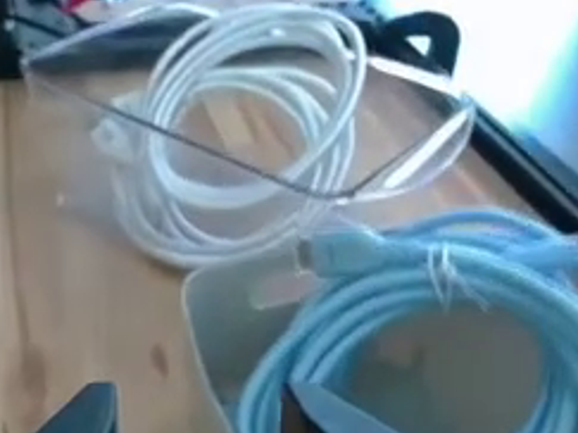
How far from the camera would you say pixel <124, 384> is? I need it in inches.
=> 15.1
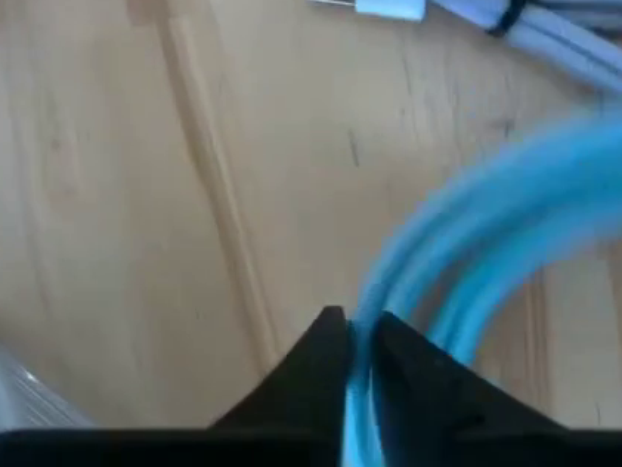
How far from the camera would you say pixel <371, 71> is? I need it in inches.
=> 5.5
